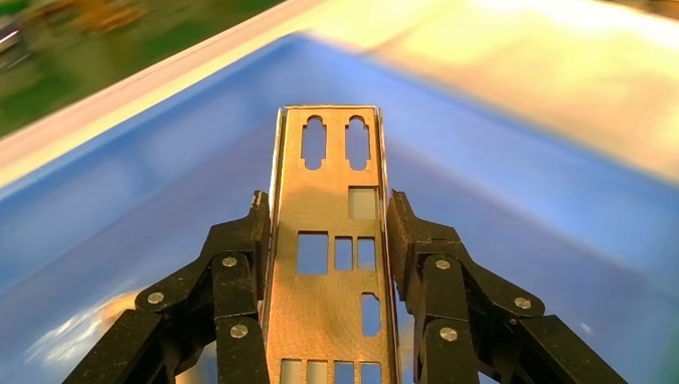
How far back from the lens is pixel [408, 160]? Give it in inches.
14.8 inches
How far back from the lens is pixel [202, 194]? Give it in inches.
14.2 inches
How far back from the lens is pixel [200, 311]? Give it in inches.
4.4 inches
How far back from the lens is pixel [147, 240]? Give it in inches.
12.9 inches
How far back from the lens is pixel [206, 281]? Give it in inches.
4.6 inches
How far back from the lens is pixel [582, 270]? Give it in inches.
12.1 inches
